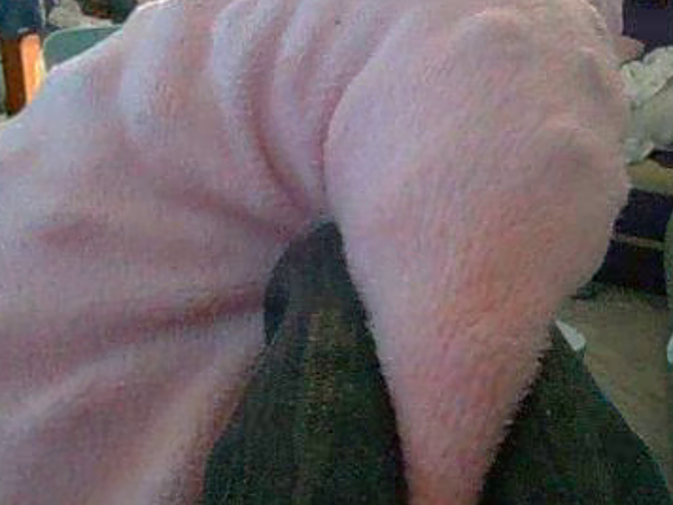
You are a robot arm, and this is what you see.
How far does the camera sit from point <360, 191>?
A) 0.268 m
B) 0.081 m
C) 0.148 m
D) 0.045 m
B)
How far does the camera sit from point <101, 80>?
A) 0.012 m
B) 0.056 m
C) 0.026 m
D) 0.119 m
D)
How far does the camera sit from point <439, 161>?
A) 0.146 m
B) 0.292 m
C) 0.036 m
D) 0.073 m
D)
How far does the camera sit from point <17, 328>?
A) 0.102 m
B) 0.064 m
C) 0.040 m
A)
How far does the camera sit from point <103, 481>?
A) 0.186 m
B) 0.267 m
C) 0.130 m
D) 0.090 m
D)
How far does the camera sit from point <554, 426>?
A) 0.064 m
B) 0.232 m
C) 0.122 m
A)
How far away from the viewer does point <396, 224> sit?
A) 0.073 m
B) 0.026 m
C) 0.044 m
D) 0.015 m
A)
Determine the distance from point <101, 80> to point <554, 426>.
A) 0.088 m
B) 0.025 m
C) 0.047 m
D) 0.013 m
A)
